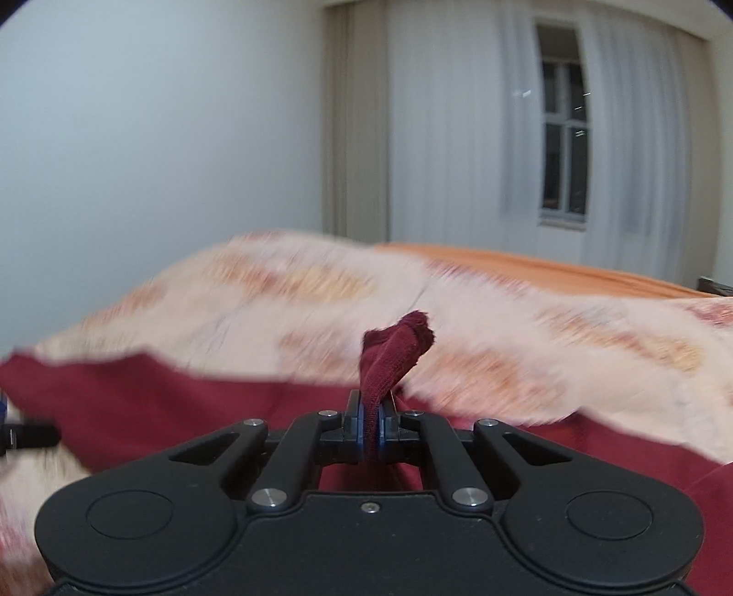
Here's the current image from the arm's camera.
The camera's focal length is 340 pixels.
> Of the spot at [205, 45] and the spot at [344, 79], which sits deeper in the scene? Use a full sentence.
Ranking the spot at [205, 45] and the spot at [344, 79] by depth, the farther comes out as the spot at [344, 79].
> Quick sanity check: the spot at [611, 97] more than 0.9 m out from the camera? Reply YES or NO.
YES
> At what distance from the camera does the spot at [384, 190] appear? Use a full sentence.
The spot at [384, 190] appears at a camera distance of 2.43 m.
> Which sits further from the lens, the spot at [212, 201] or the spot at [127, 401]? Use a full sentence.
In this photo, of the spot at [127, 401] and the spot at [212, 201], the more distant one is the spot at [212, 201].
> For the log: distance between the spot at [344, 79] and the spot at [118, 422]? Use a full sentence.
distance from the spot at [344, 79] to the spot at [118, 422] is roughly 2.74 m
